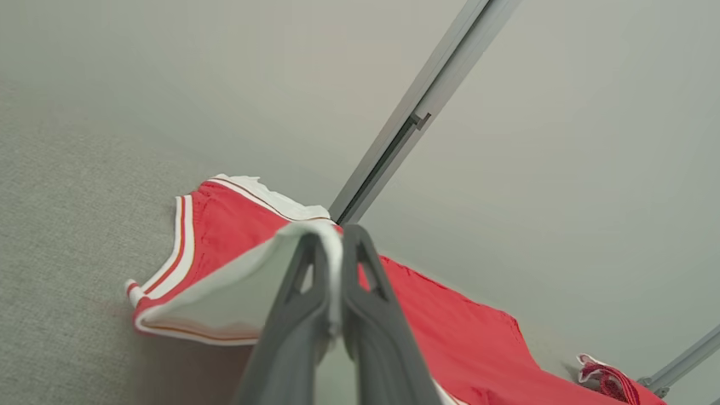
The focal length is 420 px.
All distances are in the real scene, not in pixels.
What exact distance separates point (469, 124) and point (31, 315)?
72.0 centimetres

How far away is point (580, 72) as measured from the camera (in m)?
0.760

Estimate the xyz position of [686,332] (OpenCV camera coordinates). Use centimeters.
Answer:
(86.1, 34.4, 109.2)

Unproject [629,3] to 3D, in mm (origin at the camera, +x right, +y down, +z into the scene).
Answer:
(457, -338, 711)

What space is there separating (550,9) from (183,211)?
2.212 ft

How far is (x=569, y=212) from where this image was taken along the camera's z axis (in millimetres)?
896

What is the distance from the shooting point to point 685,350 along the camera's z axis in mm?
1134

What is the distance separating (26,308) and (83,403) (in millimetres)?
66

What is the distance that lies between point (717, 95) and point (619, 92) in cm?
20.5

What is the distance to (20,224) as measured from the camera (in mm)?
259

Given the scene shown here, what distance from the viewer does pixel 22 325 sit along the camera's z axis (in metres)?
0.209

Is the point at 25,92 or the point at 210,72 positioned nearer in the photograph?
the point at 25,92

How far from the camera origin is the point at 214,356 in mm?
258

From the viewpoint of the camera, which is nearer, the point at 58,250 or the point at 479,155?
the point at 58,250

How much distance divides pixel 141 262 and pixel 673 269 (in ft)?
3.759

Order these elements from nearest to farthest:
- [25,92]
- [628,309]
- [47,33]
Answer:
[25,92]
[47,33]
[628,309]

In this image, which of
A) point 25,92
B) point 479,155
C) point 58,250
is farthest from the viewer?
point 479,155

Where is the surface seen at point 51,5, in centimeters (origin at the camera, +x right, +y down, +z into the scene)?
(-47.6, -30.5, 61.2)

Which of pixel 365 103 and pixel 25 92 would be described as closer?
pixel 25 92

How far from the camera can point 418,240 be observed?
0.901m

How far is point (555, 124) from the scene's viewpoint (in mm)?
801

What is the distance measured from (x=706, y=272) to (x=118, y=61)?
133.8 cm

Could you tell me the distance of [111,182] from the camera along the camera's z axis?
1.135 ft
